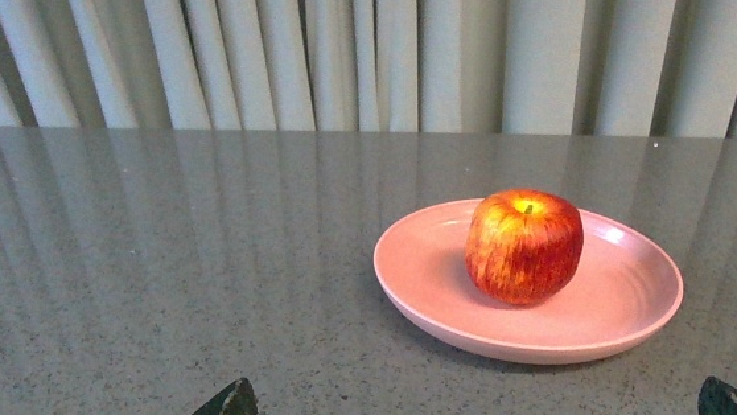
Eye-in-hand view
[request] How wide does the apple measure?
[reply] approximately 67mm
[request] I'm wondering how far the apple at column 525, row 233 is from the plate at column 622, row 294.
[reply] approximately 96mm
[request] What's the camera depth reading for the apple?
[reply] approximately 294mm
